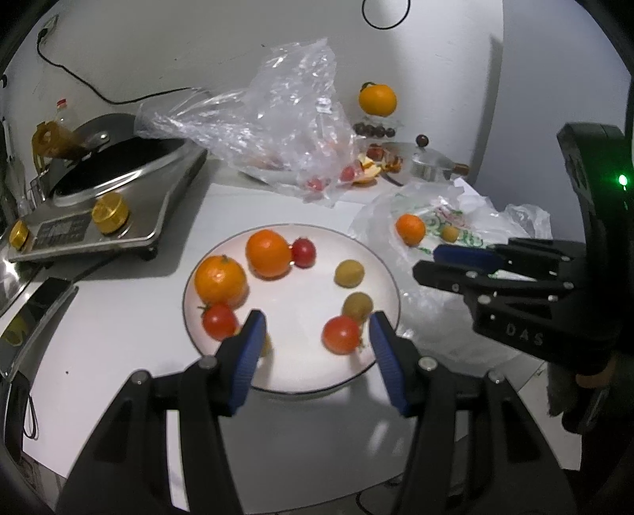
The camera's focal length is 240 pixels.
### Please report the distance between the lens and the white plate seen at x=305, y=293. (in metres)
0.221 m

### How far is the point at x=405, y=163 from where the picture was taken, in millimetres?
426 mm

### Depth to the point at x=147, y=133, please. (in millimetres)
305 mm

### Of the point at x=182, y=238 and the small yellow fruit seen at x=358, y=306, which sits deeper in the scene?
the point at x=182, y=238

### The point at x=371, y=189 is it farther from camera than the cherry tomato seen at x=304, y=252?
yes

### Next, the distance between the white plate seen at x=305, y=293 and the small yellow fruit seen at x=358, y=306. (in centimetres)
5.5 cm

